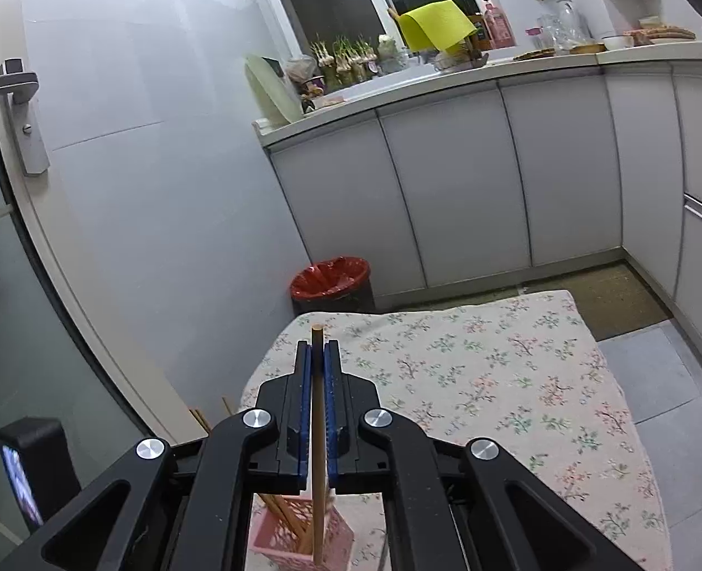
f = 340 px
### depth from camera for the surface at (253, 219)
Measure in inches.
Maybe 37.3 in.

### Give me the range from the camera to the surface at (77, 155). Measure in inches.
16.4 in, roughly.

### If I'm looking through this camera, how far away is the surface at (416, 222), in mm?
It's 1103 mm away.

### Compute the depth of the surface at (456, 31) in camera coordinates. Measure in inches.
Looks like 37.4 in.

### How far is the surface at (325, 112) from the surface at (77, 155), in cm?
I get 74.5 cm.

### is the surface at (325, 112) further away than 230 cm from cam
no

